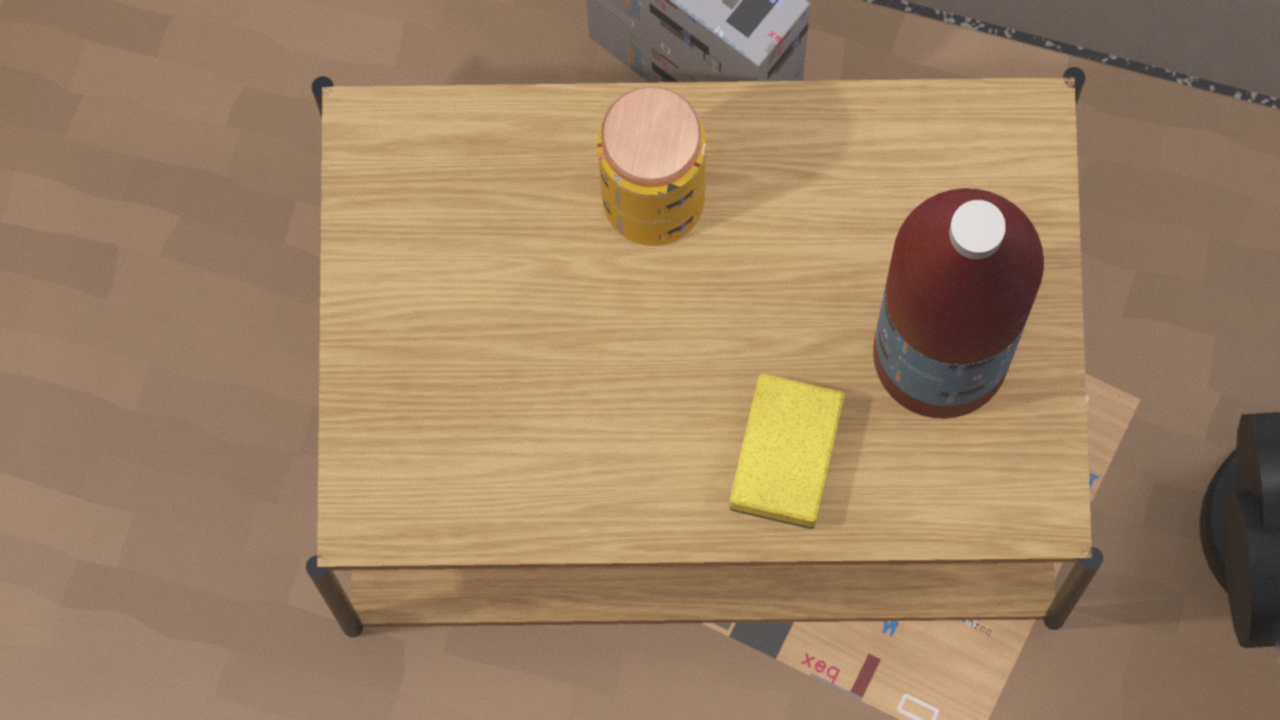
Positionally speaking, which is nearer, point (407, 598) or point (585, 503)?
point (585, 503)

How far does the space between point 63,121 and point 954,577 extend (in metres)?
0.720

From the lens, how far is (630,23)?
8.407ft

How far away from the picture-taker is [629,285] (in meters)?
2.374

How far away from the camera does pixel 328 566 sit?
233.6 centimetres

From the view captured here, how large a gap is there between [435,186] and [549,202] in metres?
0.075

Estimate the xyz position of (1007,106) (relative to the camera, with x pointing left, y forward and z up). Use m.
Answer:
(-0.239, 2.398, 0.165)

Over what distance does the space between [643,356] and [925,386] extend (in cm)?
19.7

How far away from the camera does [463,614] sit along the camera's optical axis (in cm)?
256.6

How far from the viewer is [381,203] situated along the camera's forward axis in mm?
2389

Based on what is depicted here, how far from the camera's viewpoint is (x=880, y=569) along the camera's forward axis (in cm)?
256.9

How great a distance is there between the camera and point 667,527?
2.339 m

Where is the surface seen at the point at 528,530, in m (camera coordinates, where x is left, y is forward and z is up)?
(0.071, 2.340, -0.108)

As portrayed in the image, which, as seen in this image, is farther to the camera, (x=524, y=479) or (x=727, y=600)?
(x=727, y=600)

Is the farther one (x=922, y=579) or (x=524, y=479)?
(x=922, y=579)

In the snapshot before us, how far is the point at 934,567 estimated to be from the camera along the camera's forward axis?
2.569m

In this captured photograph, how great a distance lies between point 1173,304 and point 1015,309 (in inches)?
20.87
